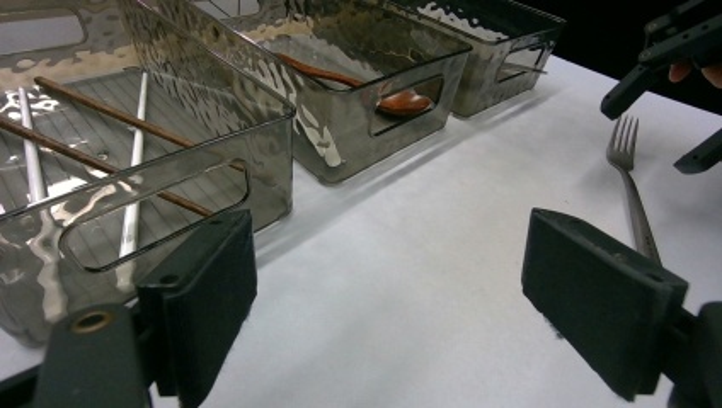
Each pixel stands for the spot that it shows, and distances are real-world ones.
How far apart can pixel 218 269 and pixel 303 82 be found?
0.588 feet

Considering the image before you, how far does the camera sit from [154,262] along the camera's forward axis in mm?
183

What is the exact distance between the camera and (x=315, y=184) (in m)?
0.273

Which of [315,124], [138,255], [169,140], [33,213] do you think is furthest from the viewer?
[169,140]

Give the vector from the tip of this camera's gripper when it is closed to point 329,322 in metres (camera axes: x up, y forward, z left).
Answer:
(-0.055, 0.081, 0.026)

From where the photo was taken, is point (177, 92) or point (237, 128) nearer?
point (237, 128)

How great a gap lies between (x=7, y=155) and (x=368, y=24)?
0.319 meters

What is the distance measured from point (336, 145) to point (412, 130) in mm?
88

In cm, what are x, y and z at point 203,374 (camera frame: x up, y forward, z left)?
(-3.2, 7.0, 3.0)

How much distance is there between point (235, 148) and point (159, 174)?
3.7 cm

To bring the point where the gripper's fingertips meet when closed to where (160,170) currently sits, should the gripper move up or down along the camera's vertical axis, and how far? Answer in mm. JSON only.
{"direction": "up", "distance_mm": 22}

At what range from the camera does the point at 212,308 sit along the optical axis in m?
0.073

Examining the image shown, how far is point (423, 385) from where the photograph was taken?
6.95 inches

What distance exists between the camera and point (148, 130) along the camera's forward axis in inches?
10.80

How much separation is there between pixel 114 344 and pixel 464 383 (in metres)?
0.166

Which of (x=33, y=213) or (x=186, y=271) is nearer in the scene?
(x=186, y=271)

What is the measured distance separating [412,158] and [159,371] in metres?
0.267

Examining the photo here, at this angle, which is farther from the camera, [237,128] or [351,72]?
[351,72]

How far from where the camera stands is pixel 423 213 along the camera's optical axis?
0.264 metres

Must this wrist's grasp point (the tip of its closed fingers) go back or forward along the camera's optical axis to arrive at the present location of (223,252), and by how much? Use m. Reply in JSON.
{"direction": "back", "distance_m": 0.035}

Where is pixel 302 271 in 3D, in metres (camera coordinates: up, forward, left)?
(-0.039, 0.216, 0.034)

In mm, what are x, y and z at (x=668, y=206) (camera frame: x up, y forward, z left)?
(-2, 304, -255)

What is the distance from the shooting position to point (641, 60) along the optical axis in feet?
0.905

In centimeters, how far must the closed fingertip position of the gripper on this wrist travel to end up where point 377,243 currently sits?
12.6

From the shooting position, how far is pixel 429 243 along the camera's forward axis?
243 mm

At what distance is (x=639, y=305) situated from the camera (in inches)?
2.50

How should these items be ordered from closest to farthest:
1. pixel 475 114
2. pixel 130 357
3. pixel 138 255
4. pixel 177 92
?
1. pixel 130 357
2. pixel 138 255
3. pixel 177 92
4. pixel 475 114
